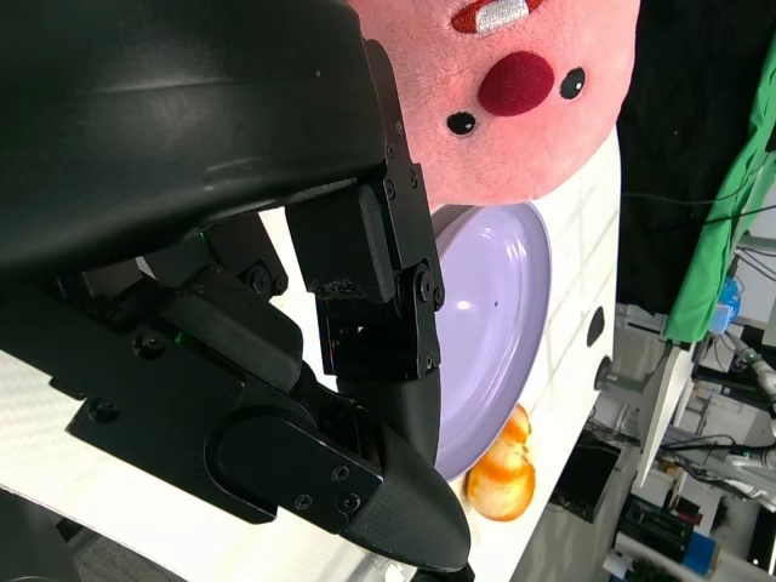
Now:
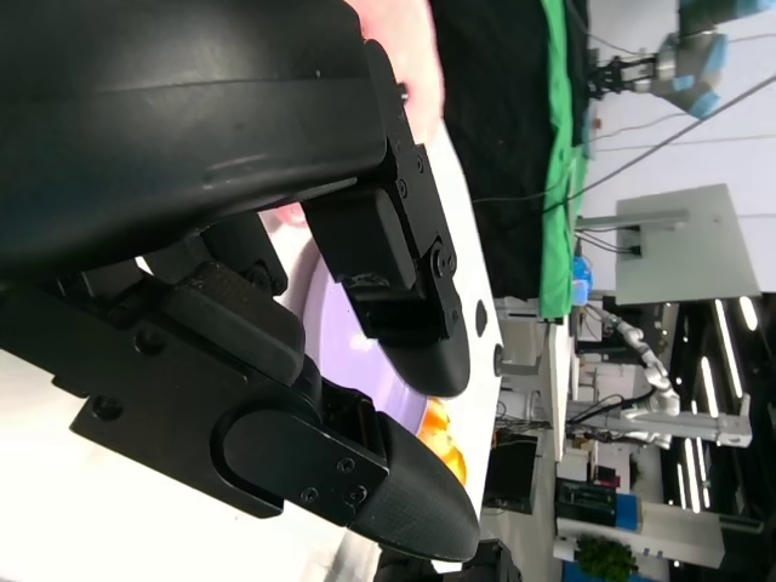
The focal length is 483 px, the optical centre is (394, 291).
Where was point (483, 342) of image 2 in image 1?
[590, 352]
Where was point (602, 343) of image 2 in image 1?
[727, 376]
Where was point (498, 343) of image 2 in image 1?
[608, 355]
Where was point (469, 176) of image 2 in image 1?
[626, 164]
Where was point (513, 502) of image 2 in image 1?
[576, 505]
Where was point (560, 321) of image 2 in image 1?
[687, 346]
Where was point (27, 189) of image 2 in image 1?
on the gripper
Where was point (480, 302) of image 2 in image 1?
[600, 309]
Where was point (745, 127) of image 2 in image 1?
out of view
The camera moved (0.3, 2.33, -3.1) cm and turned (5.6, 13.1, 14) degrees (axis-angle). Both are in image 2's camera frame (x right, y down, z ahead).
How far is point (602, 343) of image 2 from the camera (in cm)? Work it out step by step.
Match in image 1: (727, 376)
Lens distortion: small
Corrected for the turn = (727, 376) rotated by (-5.6, -13.1, -14) degrees = (602, 350)
Shift in y = 350 − 343 = 7 px, too small to triangulate
Estimated depth ≈ 285.9 cm
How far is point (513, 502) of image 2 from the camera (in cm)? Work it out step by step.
Match in image 1: (576, 505)
Lens distortion: small
Corrected for the turn = (576, 505) rotated by (-5.6, -13.1, -14) degrees = (514, 510)
Shift in y = 510 − 502 = 8 px, too small to triangulate
Estimated depth ≈ 263.2 cm
